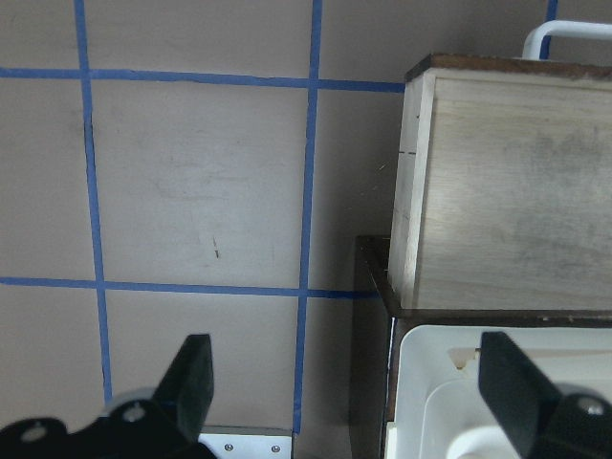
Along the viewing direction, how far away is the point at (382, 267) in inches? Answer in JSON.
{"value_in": 17.8}
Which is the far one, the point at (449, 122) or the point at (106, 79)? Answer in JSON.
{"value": "point at (106, 79)"}
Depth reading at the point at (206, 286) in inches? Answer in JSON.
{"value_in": 21.8}
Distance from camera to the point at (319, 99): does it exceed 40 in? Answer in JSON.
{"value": false}
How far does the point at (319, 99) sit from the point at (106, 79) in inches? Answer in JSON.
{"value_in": 9.6}
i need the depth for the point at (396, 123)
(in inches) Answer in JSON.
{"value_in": 20.1}
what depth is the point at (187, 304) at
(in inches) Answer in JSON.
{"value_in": 22.0}
